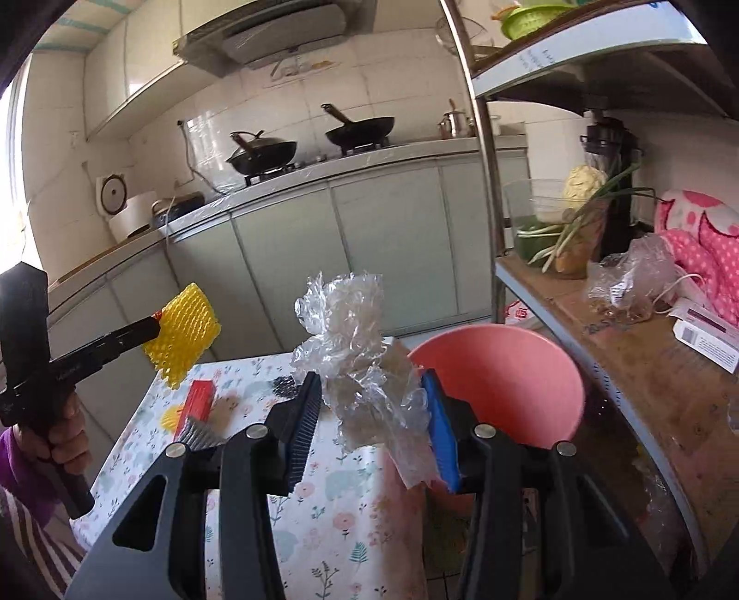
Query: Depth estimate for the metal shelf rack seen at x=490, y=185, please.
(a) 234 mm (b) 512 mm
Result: (b) 512 mm
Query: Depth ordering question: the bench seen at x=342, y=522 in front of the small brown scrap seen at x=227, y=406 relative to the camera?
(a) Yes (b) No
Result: (a) Yes
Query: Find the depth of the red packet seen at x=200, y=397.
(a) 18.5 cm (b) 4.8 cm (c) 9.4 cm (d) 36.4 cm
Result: (d) 36.4 cm
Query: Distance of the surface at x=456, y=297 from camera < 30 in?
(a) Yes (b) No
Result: (b) No
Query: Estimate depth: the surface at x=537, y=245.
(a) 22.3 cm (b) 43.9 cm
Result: (b) 43.9 cm
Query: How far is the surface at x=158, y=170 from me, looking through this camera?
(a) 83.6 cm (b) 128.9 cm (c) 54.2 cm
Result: (b) 128.9 cm
